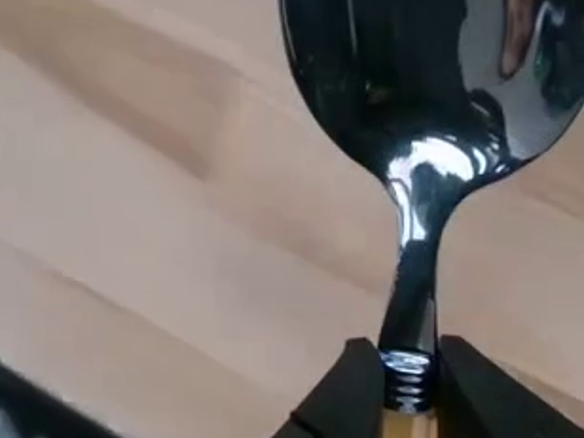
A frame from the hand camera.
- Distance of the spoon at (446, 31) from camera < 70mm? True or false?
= False.
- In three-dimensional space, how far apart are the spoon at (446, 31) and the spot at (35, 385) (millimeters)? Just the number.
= 197
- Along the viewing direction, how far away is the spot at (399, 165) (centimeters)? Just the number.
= 9.5
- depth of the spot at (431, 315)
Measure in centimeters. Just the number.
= 9.7
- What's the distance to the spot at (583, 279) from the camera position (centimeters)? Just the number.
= 13.0
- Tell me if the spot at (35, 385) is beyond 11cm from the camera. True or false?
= True.
